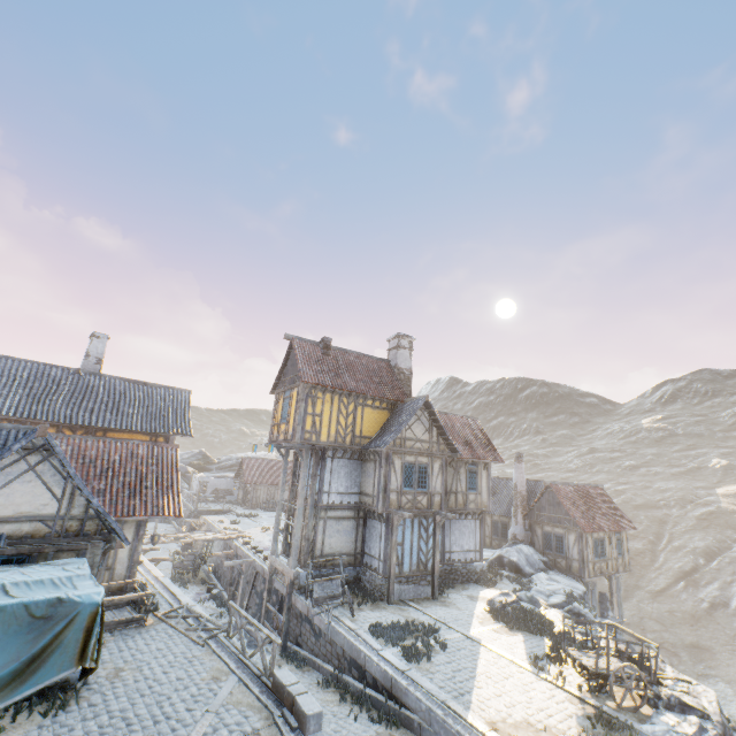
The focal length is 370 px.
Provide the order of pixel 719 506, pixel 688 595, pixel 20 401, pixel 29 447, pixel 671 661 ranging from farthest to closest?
pixel 719 506, pixel 688 595, pixel 671 661, pixel 20 401, pixel 29 447

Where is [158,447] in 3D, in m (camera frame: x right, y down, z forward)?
(-10.20, 3.89, 17.89)

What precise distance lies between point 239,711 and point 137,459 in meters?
11.5

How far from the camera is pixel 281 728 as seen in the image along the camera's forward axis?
28.0 ft

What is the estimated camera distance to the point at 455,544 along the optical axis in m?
21.8

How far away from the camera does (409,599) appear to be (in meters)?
17.9

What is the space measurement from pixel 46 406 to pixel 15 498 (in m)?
10.8

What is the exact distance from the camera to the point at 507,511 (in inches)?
1211

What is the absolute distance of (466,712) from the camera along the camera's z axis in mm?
9516

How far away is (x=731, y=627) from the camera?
34469mm

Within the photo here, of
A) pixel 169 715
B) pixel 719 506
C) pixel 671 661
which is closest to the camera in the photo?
pixel 169 715

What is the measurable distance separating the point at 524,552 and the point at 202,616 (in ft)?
67.8

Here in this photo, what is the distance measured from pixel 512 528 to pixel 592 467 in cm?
6128

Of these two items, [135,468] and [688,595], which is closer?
[135,468]

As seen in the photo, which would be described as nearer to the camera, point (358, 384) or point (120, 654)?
point (120, 654)

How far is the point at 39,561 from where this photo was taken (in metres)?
9.52

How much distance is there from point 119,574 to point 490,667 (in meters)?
14.3

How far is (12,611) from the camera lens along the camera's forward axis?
677 cm

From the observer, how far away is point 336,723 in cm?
1072

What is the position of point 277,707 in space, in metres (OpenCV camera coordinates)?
(-2.29, 8.61, 9.32)

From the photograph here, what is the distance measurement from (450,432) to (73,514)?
18953 millimetres

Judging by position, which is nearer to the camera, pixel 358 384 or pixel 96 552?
pixel 96 552

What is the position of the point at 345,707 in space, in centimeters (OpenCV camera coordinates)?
(-71, 1072, 1161)
